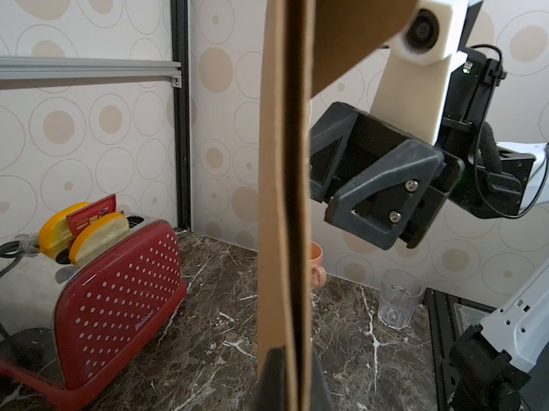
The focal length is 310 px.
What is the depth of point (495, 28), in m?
0.578
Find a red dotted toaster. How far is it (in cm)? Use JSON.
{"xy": [83, 316], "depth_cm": 41.2}
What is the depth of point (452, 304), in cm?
72.4
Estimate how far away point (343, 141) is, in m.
0.206
